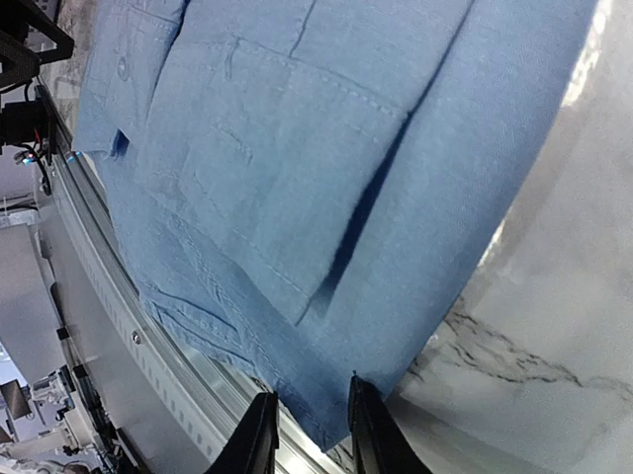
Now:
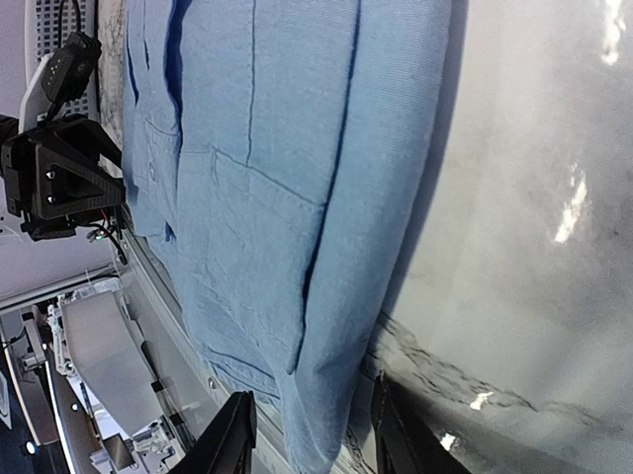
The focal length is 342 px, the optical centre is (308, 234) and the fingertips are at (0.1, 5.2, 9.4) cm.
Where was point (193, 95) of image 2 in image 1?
out of view
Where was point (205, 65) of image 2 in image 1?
out of view
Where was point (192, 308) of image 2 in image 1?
[141, 237]
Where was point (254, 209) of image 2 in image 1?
[289, 110]
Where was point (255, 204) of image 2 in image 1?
[293, 103]
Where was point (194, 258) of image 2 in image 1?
[160, 172]
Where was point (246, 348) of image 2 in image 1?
[209, 292]
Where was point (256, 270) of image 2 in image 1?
[271, 187]
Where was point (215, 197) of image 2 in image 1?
[218, 95]
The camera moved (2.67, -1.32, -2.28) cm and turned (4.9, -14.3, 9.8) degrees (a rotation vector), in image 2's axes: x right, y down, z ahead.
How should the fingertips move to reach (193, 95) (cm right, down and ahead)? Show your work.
In image 1: out of view, so can't triangulate
Estimated depth ≈ 12.0 cm
Right of the camera ≈ -4.5 cm
Down from the camera ≈ -5.4 cm
Offset = (right, down, depth) - fingertips = (-4.5, -5.4, 12.0) - (0.1, 5.2, 9.4) = (-4.6, -10.6, 2.6) cm
Would closing now pinch that exact spot? no
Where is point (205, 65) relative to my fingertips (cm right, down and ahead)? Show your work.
In image 1: out of view, so can't triangulate
Estimated depth ≈ 10.7 cm
Right of the camera ≈ -3.6 cm
Down from the camera ≈ -6.0 cm
Offset = (right, down, depth) - fingertips = (-3.6, -6.0, 10.7) - (0.1, 5.2, 9.4) = (-3.7, -11.2, 1.3) cm
Would closing now pinch that exact spot? no
